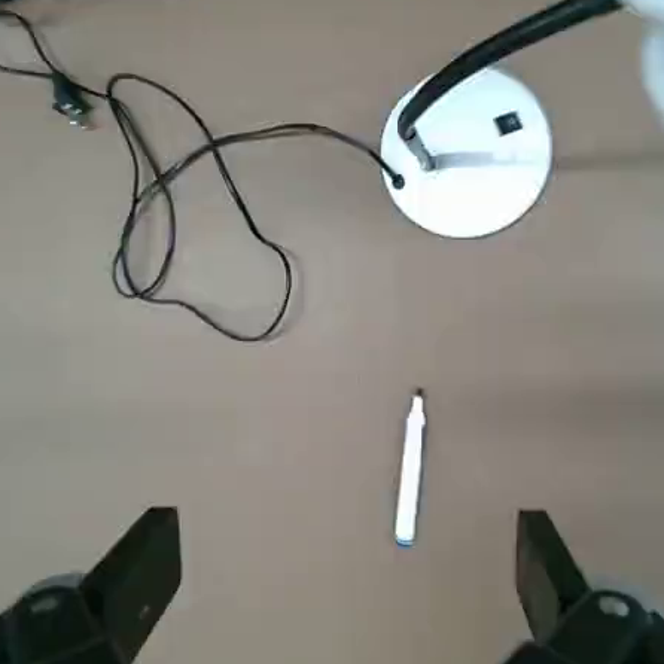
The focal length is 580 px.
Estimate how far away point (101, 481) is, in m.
0.536
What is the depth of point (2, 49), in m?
0.527
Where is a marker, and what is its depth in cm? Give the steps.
Location: (410, 468)
Endpoints: (403, 545), (419, 389)
Span in pixels = sqrt((419 - 403)^2 + (545 - 389)^2) = 157 px
True span: about 13.6 cm
Distance from the camera = focal length * true span / span in pixels = 580 * 13.6 / 157 = 50.2 cm
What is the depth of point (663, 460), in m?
0.480
